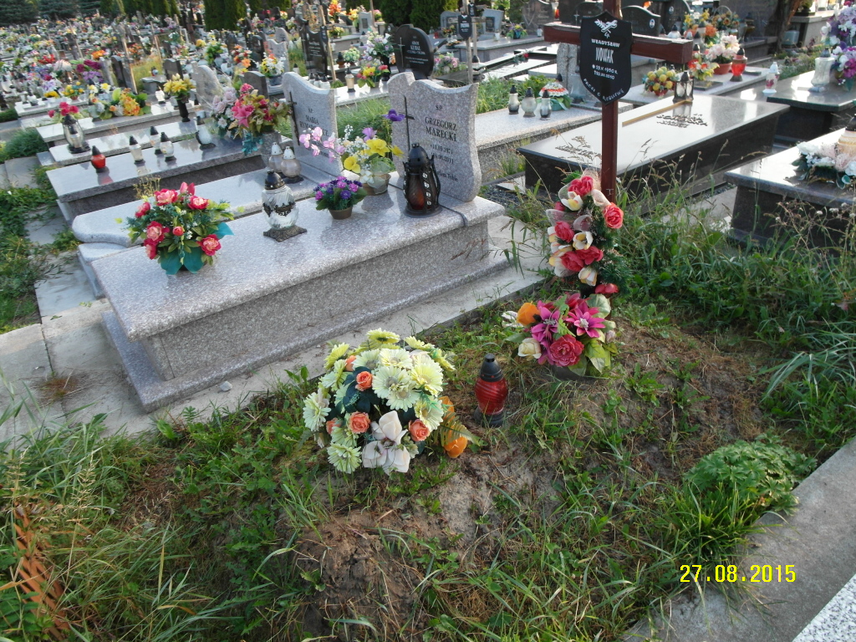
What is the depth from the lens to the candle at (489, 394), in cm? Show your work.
Edges: (491, 353), (491, 426)
Physical size parallel to the image plane ≈ 24.7 cm
Size in pixels = 426 - 353 = 73 px
Focal length ≈ 590 px
Distance = focal length × physical size / size in pixels = 590 × 24.7 / 73 = 199.6 cm
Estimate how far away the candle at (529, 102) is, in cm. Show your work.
Edges: (529, 87), (528, 117)
Physical size parallel to the image plane ≈ 24.3 cm
Size in pixels = √((529 - 528)² + (117 - 87)²) = 30 px
Distance = focal length × physical size / size in pixels = 590 × 24.3 / 30 = 477.9 cm
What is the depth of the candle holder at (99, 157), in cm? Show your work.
Edges: (96, 146), (96, 171)
Physical size parallel to the image plane ≈ 19.7 cm
Size in pixels = 171 - 146 = 25 px
Distance = focal length × physical size / size in pixels = 590 × 19.7 / 25 = 464.9 cm
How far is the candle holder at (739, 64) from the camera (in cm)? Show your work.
Edges: (743, 49), (733, 81)
Physical size parallel to the image plane ≈ 32.1 cm
Size in pixels = √((743 - 733)² + (81 - 49)²) = 34 px
Distance = focal length × physical size / size in pixels = 590 × 32.1 / 34 = 557.0 cm
